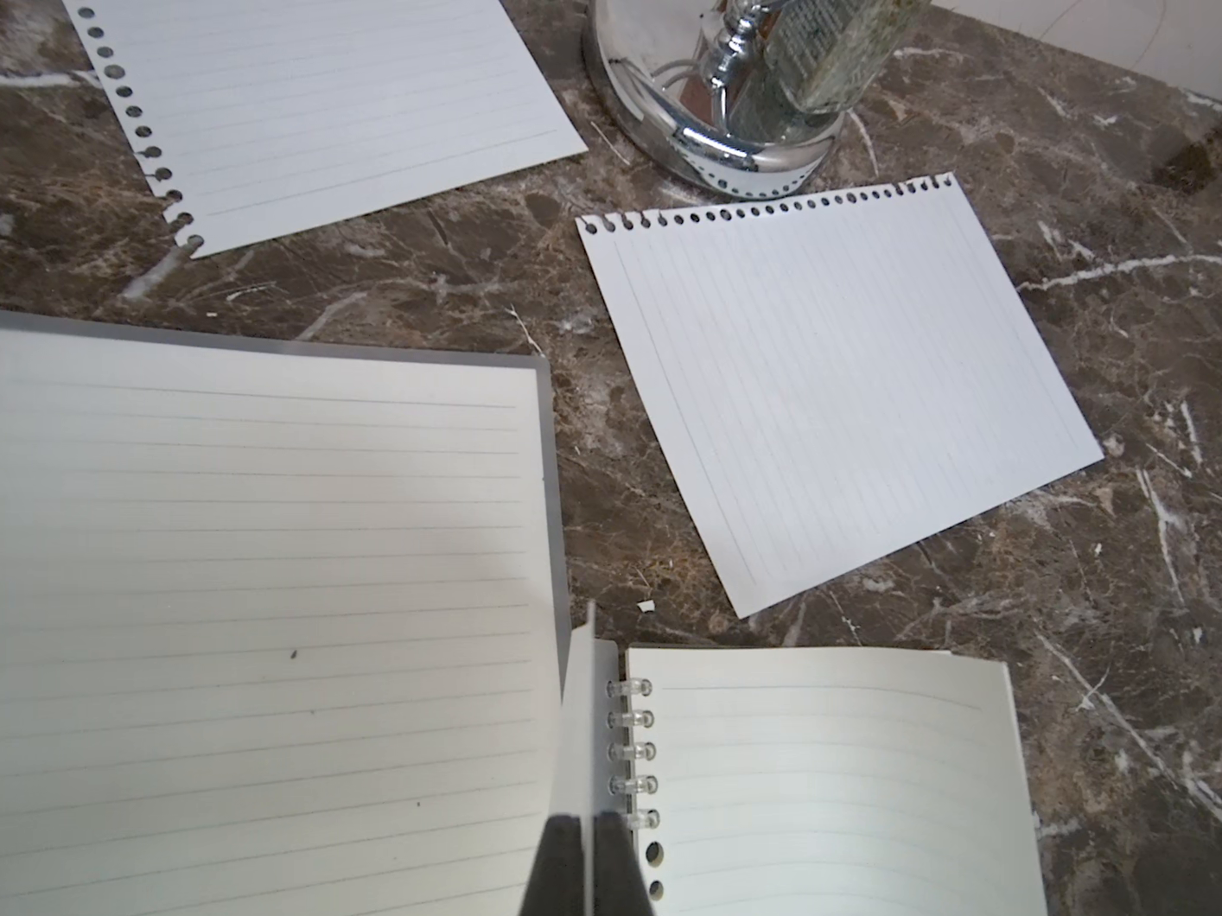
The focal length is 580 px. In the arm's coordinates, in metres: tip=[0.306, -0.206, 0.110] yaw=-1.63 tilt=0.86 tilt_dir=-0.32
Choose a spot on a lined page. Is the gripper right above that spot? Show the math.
Lined page: at (301, 113)
Spot straight below the gripper: (493, 797)
Gap right in the image ≈ -0.092 m
Gap up in the image ≈ 0.243 m
Image right, in the arm's axes = (cos(yaw), sin(yaw)) = (cos(-1.63), sin(-1.63)) = (-0.059, -0.998)
Image up, in the arm's axes = (-sin(yaw), cos(yaw)) = (0.998, -0.059)
Move = gap right × image right + gap up × image up = -0.092 × (-0.059, -0.998) + 0.243 × (0.998, -0.059) = (0.248, 0.077) m
New position = tip + move = (0.306, -0.206) + (0.248, 0.077) = (0.554, -0.129) m
Length of the move = √(0.248² + 0.077²) = 0.260 m
Lined up (within 0.02 m)? 0.260 ≥ 0.02, so no
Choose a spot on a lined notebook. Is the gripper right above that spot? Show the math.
Lined notebook: at (208, 783)
Spot straight below the gripper: (493, 797)
Gap right in the image ≈ -0.079 m
Gap up in the image ≈ 0.005 m
Image right, in the arm's axes = (cos(yaw), sin(yaw)) = (cos(-1.63), sin(-1.63)) = (-0.059, -0.998)
Image up, in the arm's axes = (-sin(yaw), cos(yaw)) = (0.998, -0.059)
Move = gap right × image right + gap up × image up = -0.079 × (-0.059, -0.998) + 0.005 × (0.998, -0.059) = (0.010, 0.079) m
New position = tip + move = (0.306, -0.206) + (0.010, 0.079) = (0.316, -0.127) m
Length of the move = √(0.010² + 0.079²) = 0.080 m
Lined up (within 0.02 m)? 0.080 ≥ 0.02, so no
